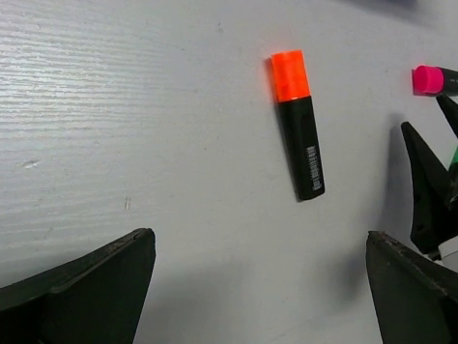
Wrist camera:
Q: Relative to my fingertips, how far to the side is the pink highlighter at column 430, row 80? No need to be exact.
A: right by 16 cm
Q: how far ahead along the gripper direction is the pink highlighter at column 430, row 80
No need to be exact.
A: around 25 cm
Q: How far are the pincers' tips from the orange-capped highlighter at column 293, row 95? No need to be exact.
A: around 14 cm
